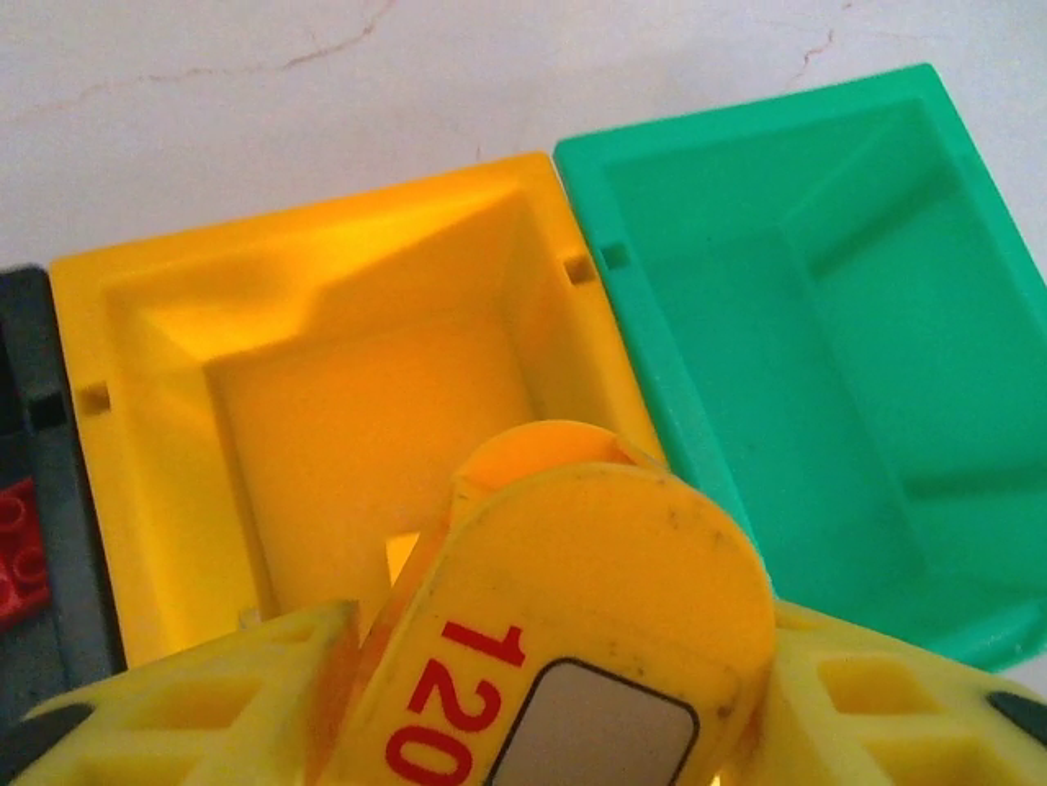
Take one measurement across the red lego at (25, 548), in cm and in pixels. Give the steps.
Real size ≈ 3.9 cm
Edge pixels: (25, 478), (25, 618)
Apparent size = 618 - 478 = 140 px
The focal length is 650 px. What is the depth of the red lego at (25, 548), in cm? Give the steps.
Distance from the camera = focal length × real size / apparent size = 650 × 3.9 / 140 = 18.1 cm
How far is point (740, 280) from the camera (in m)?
0.248
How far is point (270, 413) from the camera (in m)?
0.208
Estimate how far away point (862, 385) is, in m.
0.239
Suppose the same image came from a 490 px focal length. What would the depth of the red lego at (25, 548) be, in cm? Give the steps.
Distance from the camera = focal length × real size / apparent size = 490 × 3.9 / 140 = 13.7 cm
